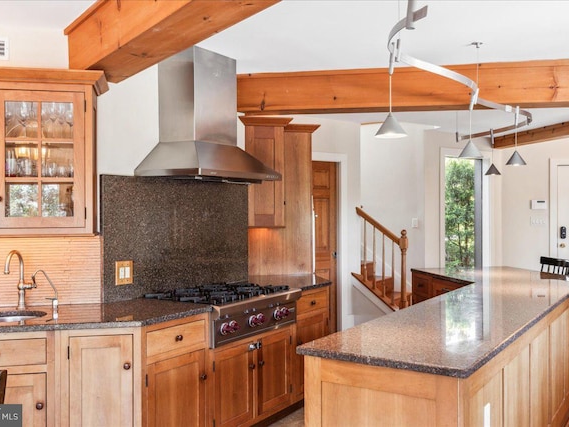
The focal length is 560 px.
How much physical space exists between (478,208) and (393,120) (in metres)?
5.71

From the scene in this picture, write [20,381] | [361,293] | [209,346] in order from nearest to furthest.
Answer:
[20,381] < [209,346] < [361,293]

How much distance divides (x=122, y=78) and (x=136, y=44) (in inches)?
29.1

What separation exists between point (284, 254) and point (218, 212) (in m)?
0.93

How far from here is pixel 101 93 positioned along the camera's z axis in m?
3.49

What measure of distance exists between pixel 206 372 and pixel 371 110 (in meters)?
2.48

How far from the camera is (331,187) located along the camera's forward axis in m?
6.72

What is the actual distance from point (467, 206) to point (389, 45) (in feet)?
22.0

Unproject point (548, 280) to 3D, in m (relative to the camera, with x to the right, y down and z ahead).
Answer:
(2.10, 0.53, 4.50)

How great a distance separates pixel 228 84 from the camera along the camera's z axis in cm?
405

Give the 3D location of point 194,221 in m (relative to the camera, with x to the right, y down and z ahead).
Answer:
(-0.68, 0.06, 4.22)

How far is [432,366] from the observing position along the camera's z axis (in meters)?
2.00

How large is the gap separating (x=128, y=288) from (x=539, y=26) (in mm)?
3086

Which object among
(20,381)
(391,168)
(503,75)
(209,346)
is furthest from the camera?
(391,168)

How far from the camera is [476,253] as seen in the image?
8.86 meters

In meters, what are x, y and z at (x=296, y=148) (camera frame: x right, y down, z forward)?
(0.11, -0.59, 5.09)

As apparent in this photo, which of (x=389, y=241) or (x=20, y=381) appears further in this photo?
(x=389, y=241)

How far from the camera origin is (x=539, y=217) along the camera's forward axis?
27.8 feet

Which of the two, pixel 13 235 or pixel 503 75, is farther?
pixel 503 75

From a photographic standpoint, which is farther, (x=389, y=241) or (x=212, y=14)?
(x=389, y=241)

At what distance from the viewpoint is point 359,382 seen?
2167 mm

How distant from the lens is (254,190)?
15.8 feet

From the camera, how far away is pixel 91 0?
2937 millimetres
